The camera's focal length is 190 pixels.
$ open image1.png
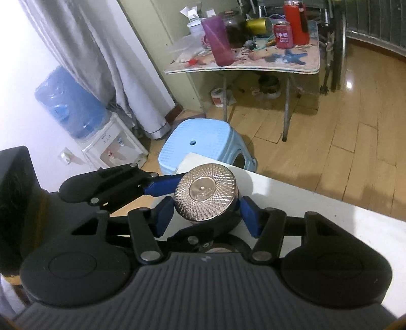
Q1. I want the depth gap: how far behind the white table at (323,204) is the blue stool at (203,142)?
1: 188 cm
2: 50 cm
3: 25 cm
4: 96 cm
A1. 2

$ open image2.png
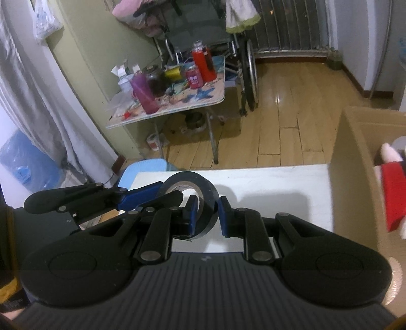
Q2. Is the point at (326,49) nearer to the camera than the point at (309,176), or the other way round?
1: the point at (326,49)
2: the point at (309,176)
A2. 2

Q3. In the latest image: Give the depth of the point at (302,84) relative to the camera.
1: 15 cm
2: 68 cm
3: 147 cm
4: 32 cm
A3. 3

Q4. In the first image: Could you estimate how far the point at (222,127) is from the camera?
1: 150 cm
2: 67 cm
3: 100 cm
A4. 2

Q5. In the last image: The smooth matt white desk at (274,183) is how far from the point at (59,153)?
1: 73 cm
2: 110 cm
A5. 2

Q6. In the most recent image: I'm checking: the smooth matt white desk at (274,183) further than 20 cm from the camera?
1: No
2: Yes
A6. 2

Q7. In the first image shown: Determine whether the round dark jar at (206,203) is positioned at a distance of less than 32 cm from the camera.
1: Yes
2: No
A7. 1

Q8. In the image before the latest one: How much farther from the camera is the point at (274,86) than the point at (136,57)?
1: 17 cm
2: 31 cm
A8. 1

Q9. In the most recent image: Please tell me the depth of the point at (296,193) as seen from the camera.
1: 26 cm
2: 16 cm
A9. 1

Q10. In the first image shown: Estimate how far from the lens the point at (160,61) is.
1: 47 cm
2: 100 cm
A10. 2

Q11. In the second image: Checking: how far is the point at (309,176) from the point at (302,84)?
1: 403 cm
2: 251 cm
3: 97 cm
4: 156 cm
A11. 4

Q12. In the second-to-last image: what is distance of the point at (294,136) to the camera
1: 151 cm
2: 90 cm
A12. 2

